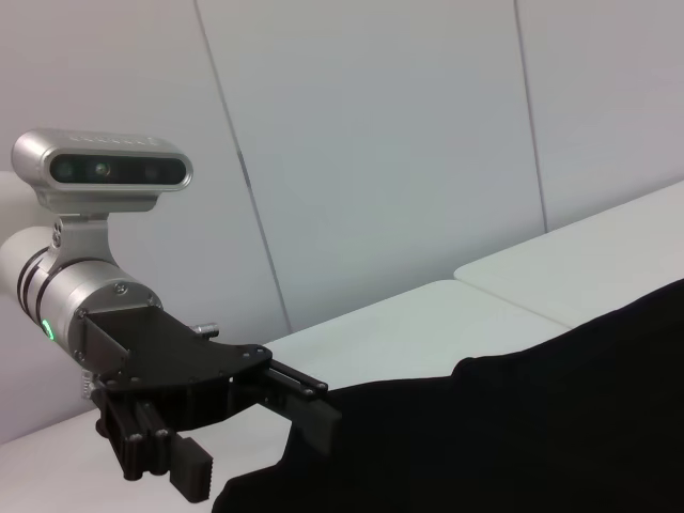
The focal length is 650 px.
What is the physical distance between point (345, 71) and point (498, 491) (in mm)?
540

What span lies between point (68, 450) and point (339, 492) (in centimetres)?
33.1

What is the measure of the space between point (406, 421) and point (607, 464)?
0.543ft

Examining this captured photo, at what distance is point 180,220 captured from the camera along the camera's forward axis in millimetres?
794

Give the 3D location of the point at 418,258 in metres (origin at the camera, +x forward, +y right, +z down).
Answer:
(0.908, 0.098, 0.000)

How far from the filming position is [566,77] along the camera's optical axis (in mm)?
901

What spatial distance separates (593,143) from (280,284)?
0.497 m

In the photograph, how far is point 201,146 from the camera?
2.550 ft

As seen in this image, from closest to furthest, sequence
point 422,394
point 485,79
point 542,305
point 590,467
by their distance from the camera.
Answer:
point 590,467 → point 422,394 → point 542,305 → point 485,79

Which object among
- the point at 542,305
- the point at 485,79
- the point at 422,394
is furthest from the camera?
the point at 485,79

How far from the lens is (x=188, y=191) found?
30.99 inches

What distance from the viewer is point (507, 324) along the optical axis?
69.2cm

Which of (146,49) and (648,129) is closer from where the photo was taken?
(146,49)

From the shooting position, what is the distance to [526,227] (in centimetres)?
95.0

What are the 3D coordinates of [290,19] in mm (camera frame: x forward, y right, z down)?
(767, -69, -281)

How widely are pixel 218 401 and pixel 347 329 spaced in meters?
0.453

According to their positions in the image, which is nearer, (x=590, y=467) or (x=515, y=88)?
(x=590, y=467)

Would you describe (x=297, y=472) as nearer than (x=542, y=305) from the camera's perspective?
Yes

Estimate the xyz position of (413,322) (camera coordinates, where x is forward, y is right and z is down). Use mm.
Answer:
(757, 76, 75)

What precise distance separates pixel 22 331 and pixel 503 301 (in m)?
0.559

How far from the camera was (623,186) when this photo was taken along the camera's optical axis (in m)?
0.984

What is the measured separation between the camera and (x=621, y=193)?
986mm

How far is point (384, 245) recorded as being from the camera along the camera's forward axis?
887 mm
